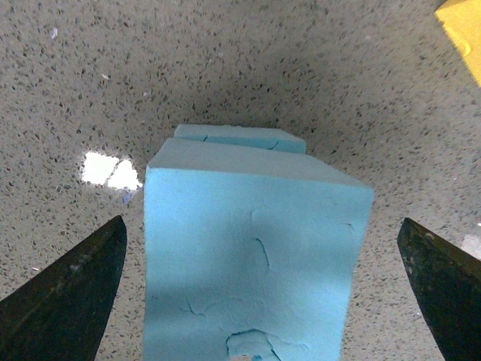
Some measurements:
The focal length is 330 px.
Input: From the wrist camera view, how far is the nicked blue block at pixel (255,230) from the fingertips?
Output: About 1.8 cm from the nicked blue block at pixel (255,230).
